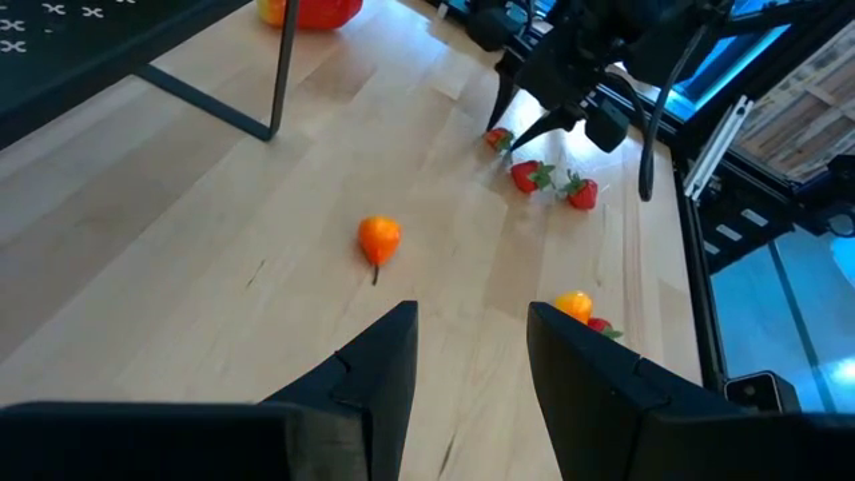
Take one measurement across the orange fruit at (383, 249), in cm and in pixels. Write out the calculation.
True size ≈ 2.5 cm
Opposite edges: (362, 249), (396, 249)
Apparent size = 396 − 362 = 34 px
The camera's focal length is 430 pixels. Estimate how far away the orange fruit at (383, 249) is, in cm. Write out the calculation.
Distance from the camera = focal length × true size / apparent size = 430 × 2.5 / 34 = 31.6 cm
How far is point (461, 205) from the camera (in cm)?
40.9
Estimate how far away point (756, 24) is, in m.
0.527
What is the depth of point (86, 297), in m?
0.244
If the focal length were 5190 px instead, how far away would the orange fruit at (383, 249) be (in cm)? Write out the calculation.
Distance from the camera = focal length × true size / apparent size = 5190 × 2.5 / 34 = 381.6 cm
